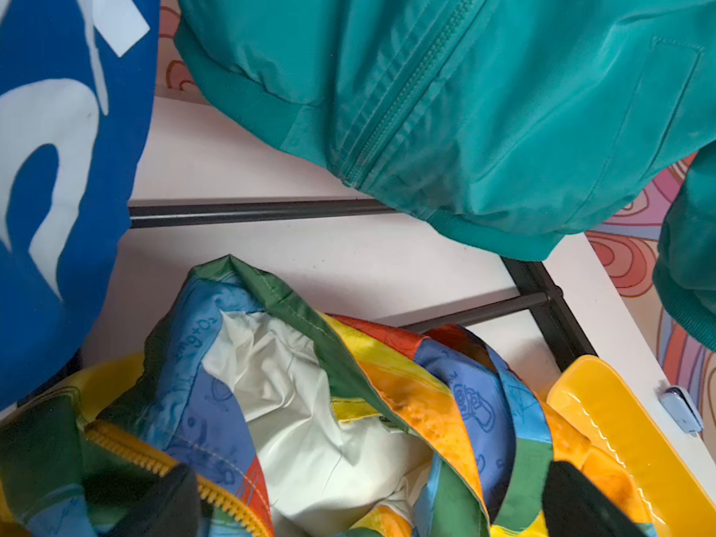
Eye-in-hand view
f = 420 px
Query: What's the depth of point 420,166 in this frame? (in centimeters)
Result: 25.2 centimeters.
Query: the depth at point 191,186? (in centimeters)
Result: 46.1 centimeters.
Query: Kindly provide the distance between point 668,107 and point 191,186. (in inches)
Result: 16.6 inches.
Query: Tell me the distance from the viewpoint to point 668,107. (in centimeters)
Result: 20.6 centimeters.
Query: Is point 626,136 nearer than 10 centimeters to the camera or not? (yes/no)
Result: No.
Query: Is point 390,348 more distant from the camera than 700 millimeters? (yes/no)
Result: No.
